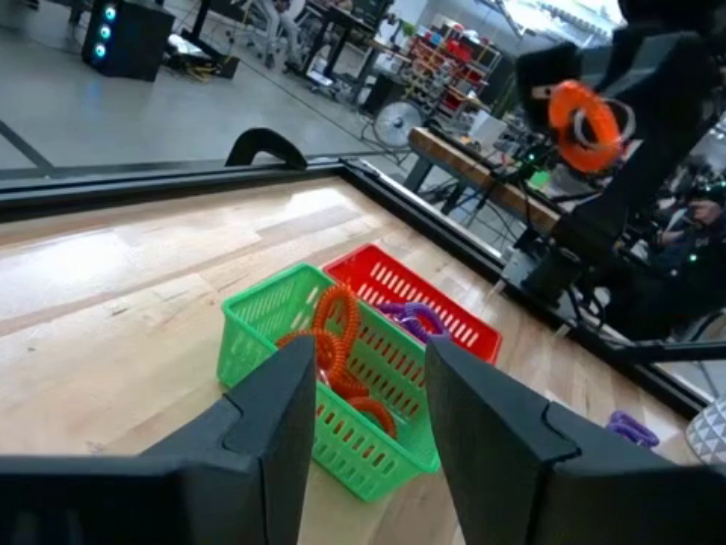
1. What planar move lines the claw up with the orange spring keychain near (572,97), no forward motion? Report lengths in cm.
11.9 cm right, 5.7 cm up
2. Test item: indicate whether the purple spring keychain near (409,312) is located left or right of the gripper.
right
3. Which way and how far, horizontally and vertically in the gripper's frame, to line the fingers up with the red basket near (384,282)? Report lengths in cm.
3.4 cm right, 10.7 cm down
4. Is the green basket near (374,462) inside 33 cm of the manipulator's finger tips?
yes
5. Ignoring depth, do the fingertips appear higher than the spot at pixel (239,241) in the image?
no
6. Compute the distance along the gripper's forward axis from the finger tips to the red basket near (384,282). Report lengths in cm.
about 33.7 cm
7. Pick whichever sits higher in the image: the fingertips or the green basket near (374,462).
the fingertips
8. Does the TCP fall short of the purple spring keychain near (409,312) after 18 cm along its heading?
yes
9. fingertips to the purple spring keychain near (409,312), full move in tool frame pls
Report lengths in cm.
5.0 cm right, 11.4 cm down, 28.3 cm forward
